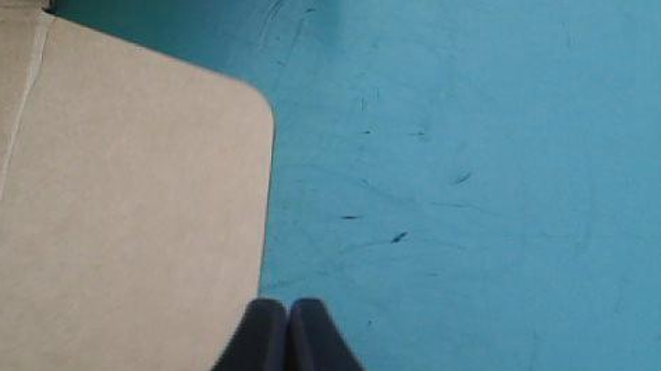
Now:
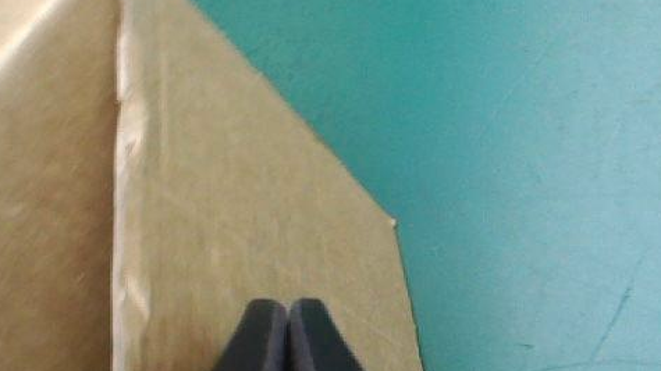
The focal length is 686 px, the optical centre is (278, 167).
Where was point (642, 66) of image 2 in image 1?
out of view
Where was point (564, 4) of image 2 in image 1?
out of view
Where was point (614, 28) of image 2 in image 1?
out of view
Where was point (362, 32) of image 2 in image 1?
out of view
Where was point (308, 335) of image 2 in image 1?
on the gripper
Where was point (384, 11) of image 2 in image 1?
out of view
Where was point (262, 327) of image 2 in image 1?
on the gripper
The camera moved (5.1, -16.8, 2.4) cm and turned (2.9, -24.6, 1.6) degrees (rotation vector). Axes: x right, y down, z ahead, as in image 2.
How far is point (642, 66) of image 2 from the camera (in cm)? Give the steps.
Same point in image 1: out of view, so can't triangulate
Estimated depth ≈ 26.2 cm
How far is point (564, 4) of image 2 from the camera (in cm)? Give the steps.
Same point in image 1: out of view, so can't triangulate
Estimated depth ≈ 28.4 cm
